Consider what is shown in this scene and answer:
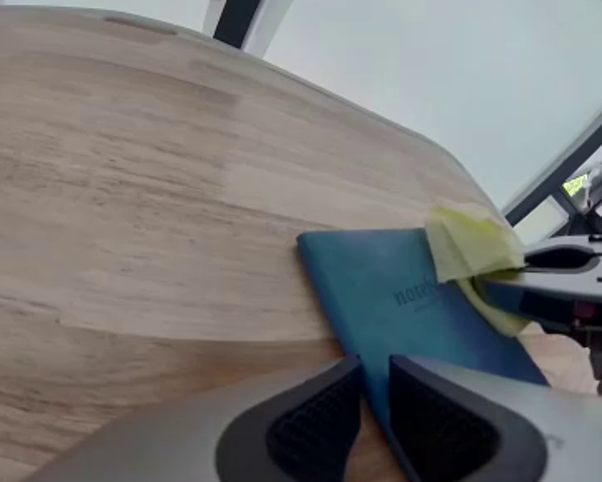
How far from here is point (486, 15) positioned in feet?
1.58

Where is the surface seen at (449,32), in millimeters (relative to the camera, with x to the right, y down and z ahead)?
(425, -671, 552)

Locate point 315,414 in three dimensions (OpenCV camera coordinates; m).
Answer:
(0.002, 0.057, 0.074)

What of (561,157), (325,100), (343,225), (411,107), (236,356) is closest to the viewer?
(236,356)

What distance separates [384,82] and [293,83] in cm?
55.1

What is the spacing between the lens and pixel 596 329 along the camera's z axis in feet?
0.27

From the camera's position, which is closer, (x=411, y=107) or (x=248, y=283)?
(x=248, y=283)

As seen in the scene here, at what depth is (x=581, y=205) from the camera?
1.15 m

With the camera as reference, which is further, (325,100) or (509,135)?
(509,135)

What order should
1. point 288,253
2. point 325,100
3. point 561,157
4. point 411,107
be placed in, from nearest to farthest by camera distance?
point 288,253 < point 325,100 < point 411,107 < point 561,157

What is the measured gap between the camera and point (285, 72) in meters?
0.36

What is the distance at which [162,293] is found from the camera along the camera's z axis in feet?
0.34

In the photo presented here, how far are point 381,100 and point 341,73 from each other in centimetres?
16.8

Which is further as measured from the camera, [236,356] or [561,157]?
[561,157]

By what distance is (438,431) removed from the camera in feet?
0.20

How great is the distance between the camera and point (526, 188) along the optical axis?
3.492ft

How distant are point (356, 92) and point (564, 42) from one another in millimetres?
895

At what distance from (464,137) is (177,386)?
1159 mm

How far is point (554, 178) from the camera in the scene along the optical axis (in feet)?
3.02

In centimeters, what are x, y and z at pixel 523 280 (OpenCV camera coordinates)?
(14.0, 2.7, 12.0)

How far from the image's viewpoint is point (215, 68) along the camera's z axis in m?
0.27

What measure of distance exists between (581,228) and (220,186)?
1.83 meters

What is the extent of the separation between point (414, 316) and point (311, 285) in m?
0.06
